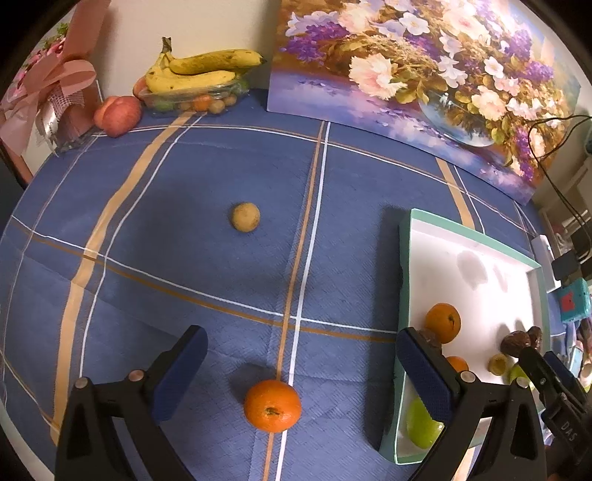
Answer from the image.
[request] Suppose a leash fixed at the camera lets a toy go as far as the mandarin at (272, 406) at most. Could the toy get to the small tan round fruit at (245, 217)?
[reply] No.
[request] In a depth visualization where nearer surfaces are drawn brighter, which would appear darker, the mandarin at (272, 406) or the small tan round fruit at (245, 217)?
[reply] The small tan round fruit.
